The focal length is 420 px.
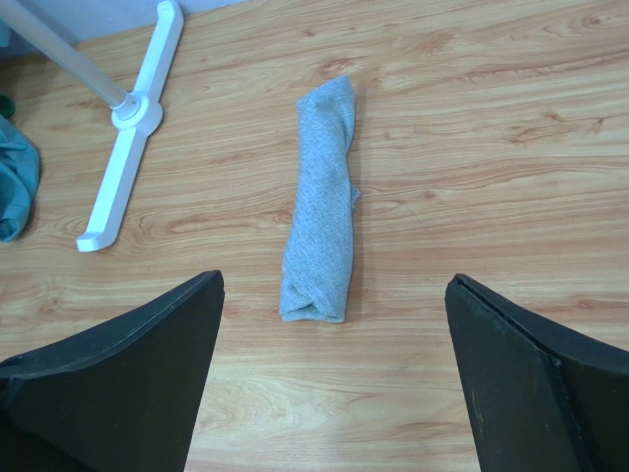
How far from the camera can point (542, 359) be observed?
77 millimetres

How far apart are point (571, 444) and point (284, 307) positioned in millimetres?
315

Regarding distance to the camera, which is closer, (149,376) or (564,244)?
(149,376)

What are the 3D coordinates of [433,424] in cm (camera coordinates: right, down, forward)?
(9.4, 14.9, 32.9)

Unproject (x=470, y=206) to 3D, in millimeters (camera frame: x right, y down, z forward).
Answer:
(146, -27, 386)

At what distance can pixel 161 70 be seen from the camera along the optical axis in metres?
0.567

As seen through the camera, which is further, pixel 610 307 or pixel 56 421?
pixel 610 307

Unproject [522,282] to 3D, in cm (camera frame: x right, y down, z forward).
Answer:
(17.6, 3.9, 34.7)

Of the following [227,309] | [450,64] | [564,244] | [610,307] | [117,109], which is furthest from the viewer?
[117,109]

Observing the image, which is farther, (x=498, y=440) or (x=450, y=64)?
(x=450, y=64)

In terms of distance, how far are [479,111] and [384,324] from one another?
0.235 m

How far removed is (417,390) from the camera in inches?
13.45

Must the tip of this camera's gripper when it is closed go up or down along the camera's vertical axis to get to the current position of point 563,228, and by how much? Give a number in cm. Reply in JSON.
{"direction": "up", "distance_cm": 2.3}

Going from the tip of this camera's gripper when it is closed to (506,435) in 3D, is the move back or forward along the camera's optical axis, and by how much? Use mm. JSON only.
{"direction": "back", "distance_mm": 54}

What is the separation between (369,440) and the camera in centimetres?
33.9

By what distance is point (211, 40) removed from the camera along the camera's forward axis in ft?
1.922

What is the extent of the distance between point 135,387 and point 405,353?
11.74 inches

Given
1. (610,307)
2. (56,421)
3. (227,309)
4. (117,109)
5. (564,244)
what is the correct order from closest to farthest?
1. (56,421)
2. (610,307)
3. (564,244)
4. (227,309)
5. (117,109)

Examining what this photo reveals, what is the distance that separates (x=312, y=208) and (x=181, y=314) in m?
0.281

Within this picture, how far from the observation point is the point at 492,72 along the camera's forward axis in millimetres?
432

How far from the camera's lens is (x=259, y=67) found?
0.537 metres

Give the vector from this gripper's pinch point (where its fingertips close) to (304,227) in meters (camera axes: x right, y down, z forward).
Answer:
(-0.014, -0.024, 0.234)

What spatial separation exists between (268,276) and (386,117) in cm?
21.0

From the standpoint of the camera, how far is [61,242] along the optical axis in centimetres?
52.6

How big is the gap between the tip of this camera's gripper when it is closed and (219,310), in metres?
0.041

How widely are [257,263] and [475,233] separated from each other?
213 millimetres

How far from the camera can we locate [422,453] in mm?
324
